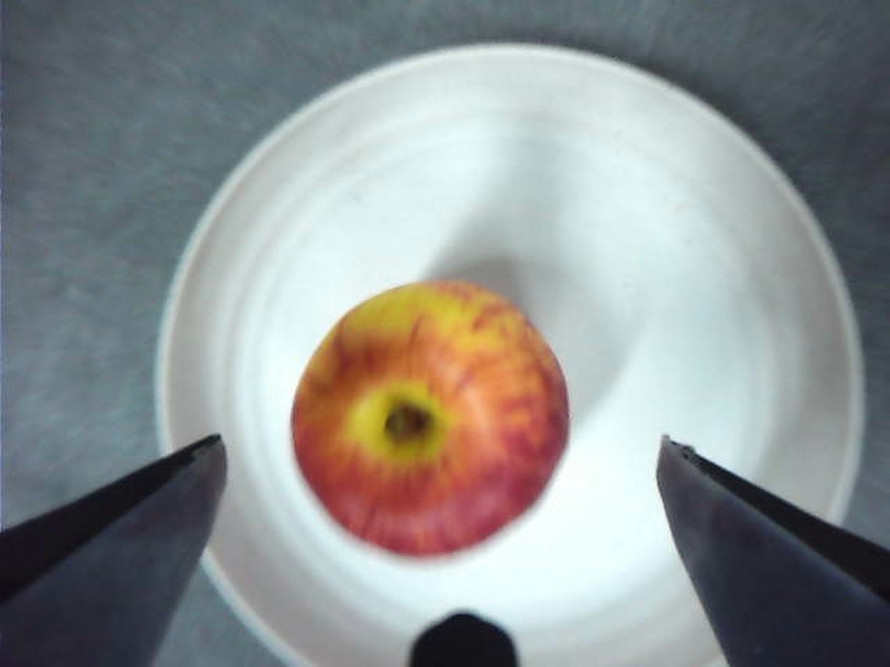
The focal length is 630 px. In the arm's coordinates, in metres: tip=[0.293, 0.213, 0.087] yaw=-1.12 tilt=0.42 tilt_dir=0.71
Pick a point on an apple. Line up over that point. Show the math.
Apple: pixel (431, 416)
Going straight down, the gripper lands at: (458, 448)
Error right in the image ≈ -0.005 m
Error up in the image ≈ 0.007 m
Image right, in the arm's axes = (cos(yaw), sin(yaw)) = (cos(-1.12), sin(-1.12)) = (0.436, -0.900)
Image up, in the arm's axes = (-sin(yaw), cos(yaw)) = (0.900, 0.436)
Move = error right × image right + error up × image up = -0.005 × (0.436, -0.900) + 0.007 × (0.900, 0.436) = (0.004, 0.008) m
New position = tip + move = (0.293, 0.213) + (0.004, 0.008) = (0.297, 0.221) m
Distance to move = √(0.004² + 0.008²) = 0.009 m
Already lined up (within 0.02 m)? 0.009 < 0.02, so yes
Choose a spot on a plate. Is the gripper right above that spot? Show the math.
Plate: pixel (554, 177)
Going straight down, the gripper lands at: (458, 448)
Error right in the image ≈ 0.023 m
Error up in the image ≈ 0.078 m
Image right, in the arm's axes = (cos(yaw), sin(yaw)) = (cos(-1.12), sin(-1.12)) = (0.436, -0.900)
Image up, in the arm's axes = (-sin(yaw), cos(yaw)) = (0.900, 0.436)
Move = error right × image right + error up × image up = 0.023 × (0.436, -0.900) + 0.078 × (0.900, 0.436) = (0.080, 0.013) m
New position = tip + move = (0.293, 0.213) + (0.080, 0.013) = (0.373, 0.226) m
Distance to move = √(0.080² + 0.013²) = 0.081 m
Lined up (within 0.02 m)? 0.081 ≥ 0.02, so no
